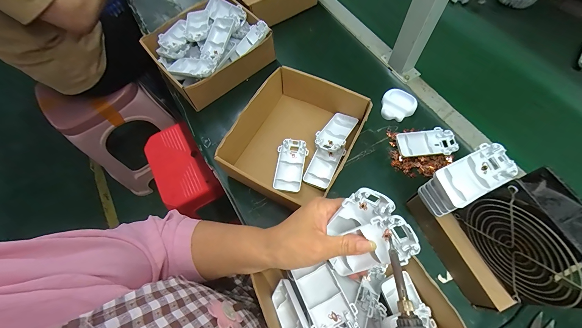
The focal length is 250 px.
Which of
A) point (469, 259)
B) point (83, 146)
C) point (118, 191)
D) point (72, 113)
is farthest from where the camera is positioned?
point (118, 191)

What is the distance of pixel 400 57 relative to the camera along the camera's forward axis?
1.539 feet

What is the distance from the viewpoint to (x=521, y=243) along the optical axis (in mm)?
258

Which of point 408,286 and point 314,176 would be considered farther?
point 314,176

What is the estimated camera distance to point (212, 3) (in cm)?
52.1

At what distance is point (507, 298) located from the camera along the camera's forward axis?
296 millimetres

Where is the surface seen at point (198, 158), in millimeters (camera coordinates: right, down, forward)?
(-281, -18, 759)

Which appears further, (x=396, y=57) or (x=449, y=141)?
(x=396, y=57)

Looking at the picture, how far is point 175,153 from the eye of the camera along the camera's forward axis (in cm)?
79.4

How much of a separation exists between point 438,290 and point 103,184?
4.738 ft

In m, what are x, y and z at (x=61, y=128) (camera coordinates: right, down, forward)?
(-0.783, -0.119, 0.853)

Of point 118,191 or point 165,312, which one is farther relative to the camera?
point 118,191

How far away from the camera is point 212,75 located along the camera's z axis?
0.448 meters

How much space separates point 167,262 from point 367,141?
14.28 inches

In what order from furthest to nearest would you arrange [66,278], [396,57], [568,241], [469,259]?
[396,57]
[469,259]
[568,241]
[66,278]

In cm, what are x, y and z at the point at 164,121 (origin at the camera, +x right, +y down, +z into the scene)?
(-51.4, -17.3, 101.5)

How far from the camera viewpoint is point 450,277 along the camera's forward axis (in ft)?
1.168

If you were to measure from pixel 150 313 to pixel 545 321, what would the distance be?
475 millimetres

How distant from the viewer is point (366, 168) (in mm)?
431

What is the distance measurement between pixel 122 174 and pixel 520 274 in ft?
4.206

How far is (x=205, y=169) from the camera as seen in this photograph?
731 millimetres

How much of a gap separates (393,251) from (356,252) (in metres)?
0.037

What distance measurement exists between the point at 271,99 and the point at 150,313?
1.191 feet
